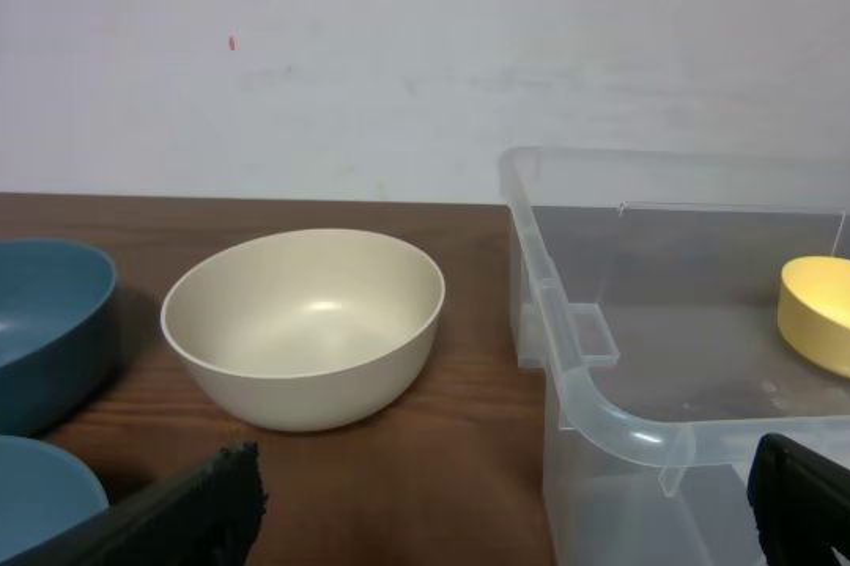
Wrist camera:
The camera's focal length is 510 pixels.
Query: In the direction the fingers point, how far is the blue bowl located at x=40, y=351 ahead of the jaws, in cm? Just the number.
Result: 14.1
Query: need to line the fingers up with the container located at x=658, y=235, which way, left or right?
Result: right
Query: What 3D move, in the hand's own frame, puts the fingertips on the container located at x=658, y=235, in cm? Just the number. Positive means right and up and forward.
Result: (12.5, -6.6, 29.7)
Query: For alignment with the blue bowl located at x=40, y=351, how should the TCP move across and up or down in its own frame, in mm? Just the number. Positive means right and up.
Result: (-227, -69)
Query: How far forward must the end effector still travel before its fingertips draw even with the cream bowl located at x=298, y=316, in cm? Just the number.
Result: 25.3
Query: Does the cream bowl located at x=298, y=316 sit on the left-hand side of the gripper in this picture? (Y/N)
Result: Y.
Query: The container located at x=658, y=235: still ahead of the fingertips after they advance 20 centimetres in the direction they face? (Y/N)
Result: Y.
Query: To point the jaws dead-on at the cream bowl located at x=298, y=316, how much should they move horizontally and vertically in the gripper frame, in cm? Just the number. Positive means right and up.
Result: (-14.4, -11.3)
